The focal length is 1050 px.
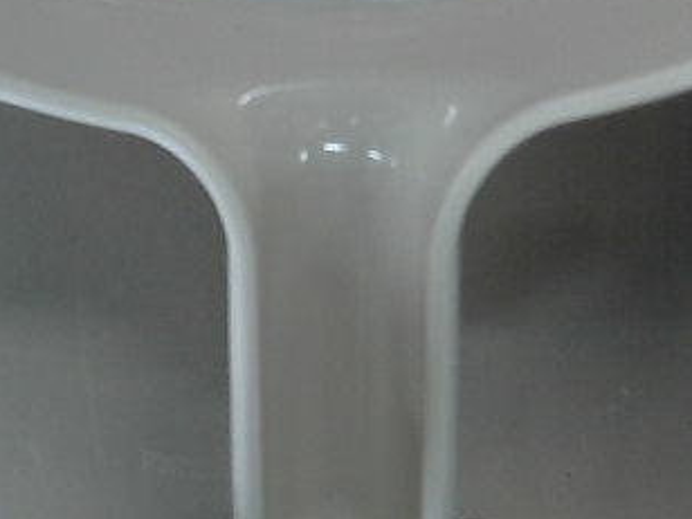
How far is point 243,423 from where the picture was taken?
14.4 cm

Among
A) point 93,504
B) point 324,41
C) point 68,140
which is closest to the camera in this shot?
point 324,41

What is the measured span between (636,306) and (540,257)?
0.070 feet

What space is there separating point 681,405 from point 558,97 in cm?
9.9

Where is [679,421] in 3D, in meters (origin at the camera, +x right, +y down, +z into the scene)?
(0.066, 0.032, 0.214)

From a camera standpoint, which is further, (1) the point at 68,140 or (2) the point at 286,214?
(1) the point at 68,140

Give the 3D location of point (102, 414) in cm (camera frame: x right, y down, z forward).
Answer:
(-5.1, 3.2, 21.5)

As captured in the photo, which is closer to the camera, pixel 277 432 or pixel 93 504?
pixel 277 432

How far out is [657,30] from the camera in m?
0.15

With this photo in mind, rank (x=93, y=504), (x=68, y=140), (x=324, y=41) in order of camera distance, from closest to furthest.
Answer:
1. (x=324, y=41)
2. (x=68, y=140)
3. (x=93, y=504)

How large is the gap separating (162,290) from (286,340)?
0.209 feet

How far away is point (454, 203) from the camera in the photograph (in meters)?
0.14

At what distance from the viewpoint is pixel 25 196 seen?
202 mm

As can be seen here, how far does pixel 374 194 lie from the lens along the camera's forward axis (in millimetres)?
153

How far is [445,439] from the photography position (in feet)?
0.47

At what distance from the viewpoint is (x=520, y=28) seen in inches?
6.77

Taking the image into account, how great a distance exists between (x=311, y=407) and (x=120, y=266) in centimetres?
7.1

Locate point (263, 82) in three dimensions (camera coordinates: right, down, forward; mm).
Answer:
(-12, -26, 159)

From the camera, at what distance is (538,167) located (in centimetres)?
19.9

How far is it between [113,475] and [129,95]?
0.10m

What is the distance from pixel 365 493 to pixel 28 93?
0.07m

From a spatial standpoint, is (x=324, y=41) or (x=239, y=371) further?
(x=324, y=41)

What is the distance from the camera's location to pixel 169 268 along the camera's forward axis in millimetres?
205
